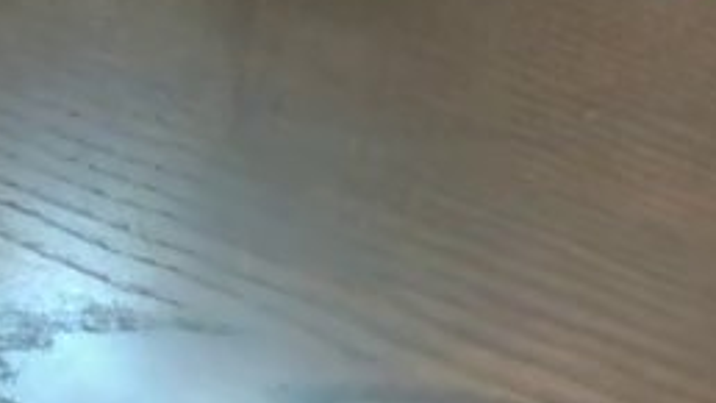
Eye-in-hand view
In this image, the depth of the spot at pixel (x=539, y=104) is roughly 29 centimeters.
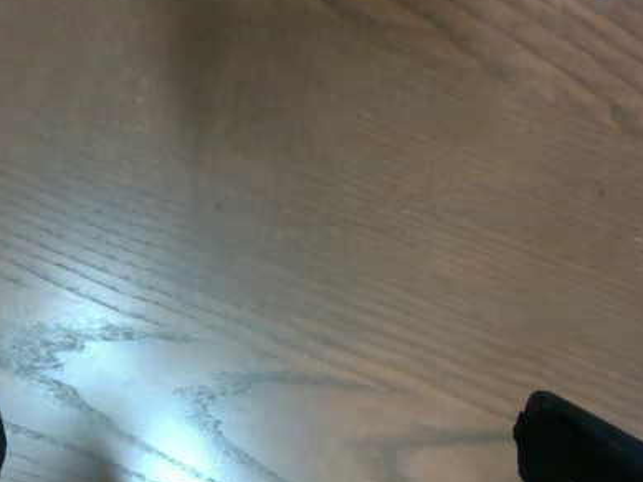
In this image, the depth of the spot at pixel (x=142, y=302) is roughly 27 centimeters.
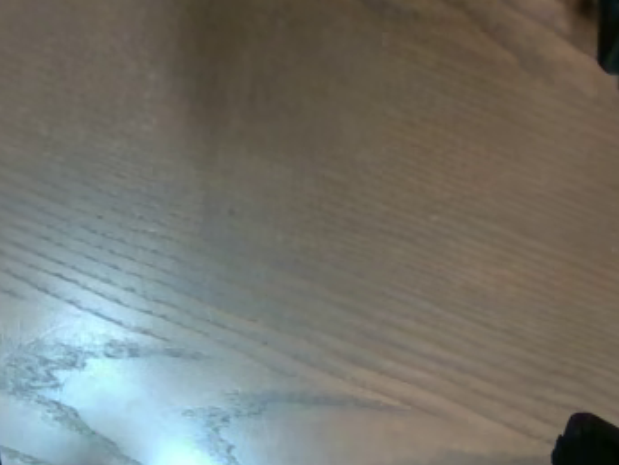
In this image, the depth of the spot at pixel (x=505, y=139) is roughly 30 centimeters.
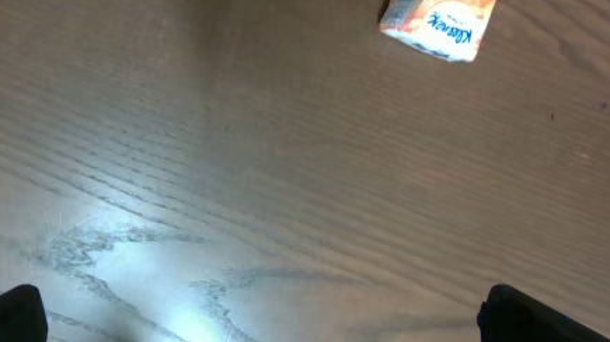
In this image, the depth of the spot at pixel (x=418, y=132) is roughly 30 centimeters.
